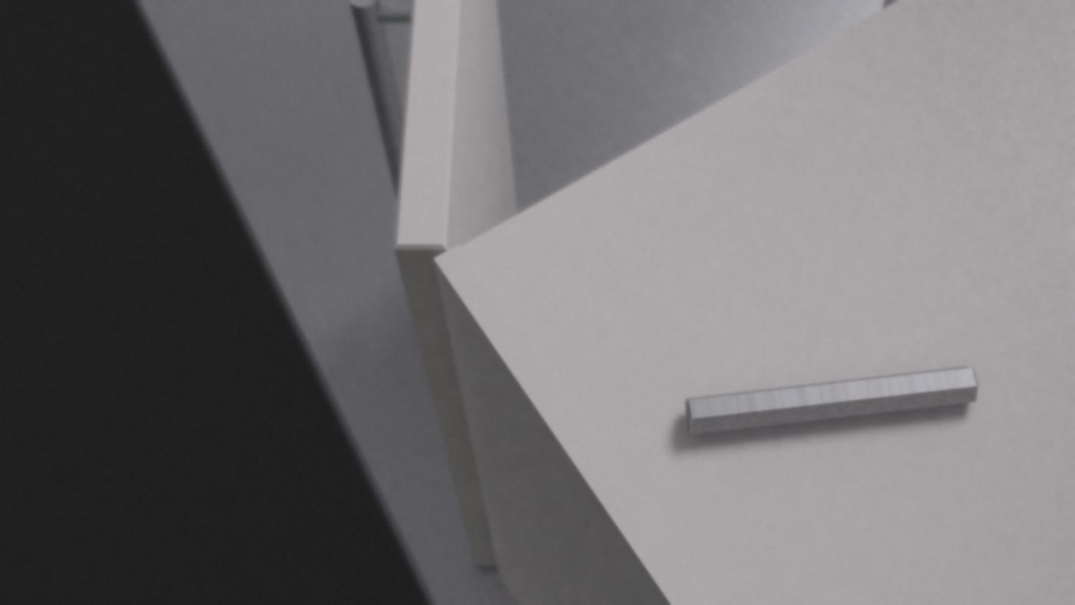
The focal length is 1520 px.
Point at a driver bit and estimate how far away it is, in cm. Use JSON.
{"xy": [831, 399], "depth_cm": 37.3}
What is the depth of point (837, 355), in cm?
38.7
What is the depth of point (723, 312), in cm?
39.4
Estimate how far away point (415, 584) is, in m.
1.304
